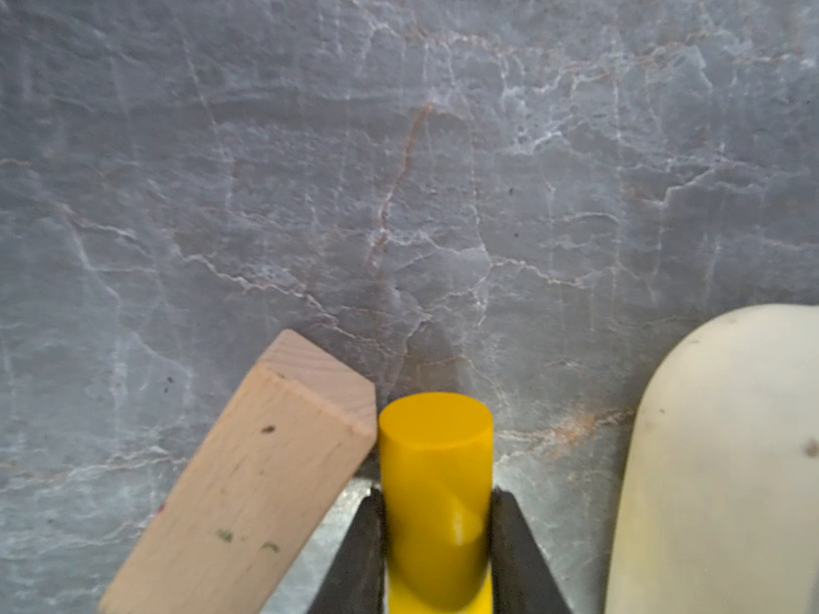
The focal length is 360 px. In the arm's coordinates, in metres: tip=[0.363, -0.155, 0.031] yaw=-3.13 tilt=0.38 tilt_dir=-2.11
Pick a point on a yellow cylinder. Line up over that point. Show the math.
Yellow cylinder: at (436, 430)
Spot straight below the gripper: (428, 516)
Offset right in the image ≈ -0.001 m
Offset up in the image ≈ 0.027 m
Image right, in the arm's axes = (cos(yaw), sin(yaw)) = (cos(-3.13), sin(-3.13)) = (-1.000, -0.012)
Image up, in the arm's axes = (-sin(yaw), cos(yaw)) = (0.012, -1.000)
Move = offset right × image right + offset up × image up = -0.001 × (-1.000, -0.012) + 0.027 × (0.012, -1.000) = (0.001, -0.027) m
Target = tip + move = (0.363, -0.155) + (0.001, -0.027) = (0.364, -0.182) m
Length of the move = √(0.001² + (-0.027)²) = 0.027 m
Lined up before moving (within 0.02 m)? 0.027 ≥ 0.02, so no
